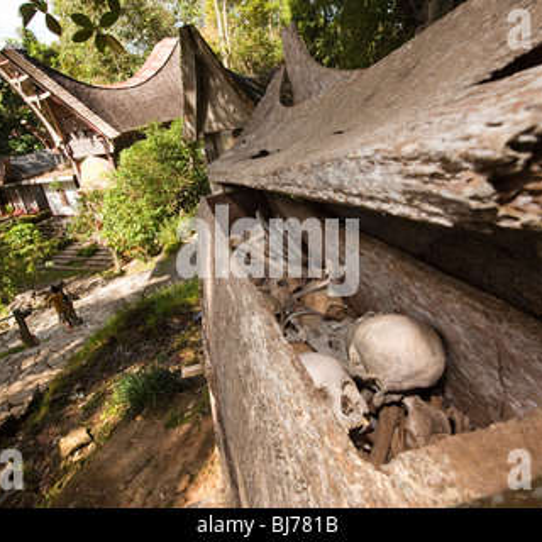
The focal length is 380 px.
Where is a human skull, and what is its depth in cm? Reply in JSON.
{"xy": [395, 353], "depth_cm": 60.1}
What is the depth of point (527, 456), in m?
0.411
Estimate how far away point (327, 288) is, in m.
0.864
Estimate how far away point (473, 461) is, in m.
0.413
